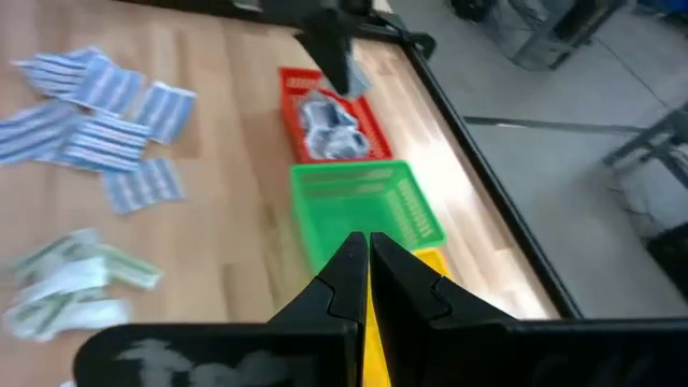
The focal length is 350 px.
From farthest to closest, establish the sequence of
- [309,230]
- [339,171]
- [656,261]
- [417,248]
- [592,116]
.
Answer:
1. [592,116]
2. [656,261]
3. [339,171]
4. [417,248]
5. [309,230]

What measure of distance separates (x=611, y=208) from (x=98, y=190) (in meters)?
2.862

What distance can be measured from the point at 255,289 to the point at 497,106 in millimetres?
2623

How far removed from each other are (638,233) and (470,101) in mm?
1395

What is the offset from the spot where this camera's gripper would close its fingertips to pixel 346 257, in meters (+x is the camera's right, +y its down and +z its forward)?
(-0.010, -0.002, -0.024)

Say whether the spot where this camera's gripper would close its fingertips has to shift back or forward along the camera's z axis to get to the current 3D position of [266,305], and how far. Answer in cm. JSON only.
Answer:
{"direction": "forward", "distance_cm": 21.7}

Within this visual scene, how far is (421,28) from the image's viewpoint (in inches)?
112.30

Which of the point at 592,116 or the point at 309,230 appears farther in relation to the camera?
the point at 592,116

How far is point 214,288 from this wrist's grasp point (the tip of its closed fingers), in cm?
25.5

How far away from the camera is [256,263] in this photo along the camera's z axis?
13.59 inches

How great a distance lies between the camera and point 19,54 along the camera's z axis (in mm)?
378

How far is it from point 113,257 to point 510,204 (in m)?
0.499

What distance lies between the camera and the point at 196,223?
34.6 cm

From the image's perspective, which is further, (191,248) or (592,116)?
(592,116)

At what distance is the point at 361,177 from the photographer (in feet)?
1.356

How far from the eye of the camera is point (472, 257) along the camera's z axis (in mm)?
455

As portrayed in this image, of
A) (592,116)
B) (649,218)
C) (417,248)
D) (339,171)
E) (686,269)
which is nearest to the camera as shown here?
(417,248)

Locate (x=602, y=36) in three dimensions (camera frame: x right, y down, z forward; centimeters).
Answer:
(295.8, -175.2, 393.8)

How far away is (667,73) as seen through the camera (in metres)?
3.744

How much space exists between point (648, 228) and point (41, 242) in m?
3.114

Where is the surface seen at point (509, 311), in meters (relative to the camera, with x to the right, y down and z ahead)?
(0.204, 0.149, 0.427)

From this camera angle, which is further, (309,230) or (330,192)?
(330,192)

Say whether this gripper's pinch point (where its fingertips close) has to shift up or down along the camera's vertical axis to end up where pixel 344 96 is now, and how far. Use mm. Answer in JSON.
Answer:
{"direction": "up", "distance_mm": 117}

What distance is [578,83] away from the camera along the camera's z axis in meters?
3.335

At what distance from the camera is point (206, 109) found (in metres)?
0.433

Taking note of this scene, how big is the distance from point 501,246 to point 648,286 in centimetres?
221.9

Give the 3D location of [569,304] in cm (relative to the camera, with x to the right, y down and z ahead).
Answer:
(29.2, 14.8, 44.7)
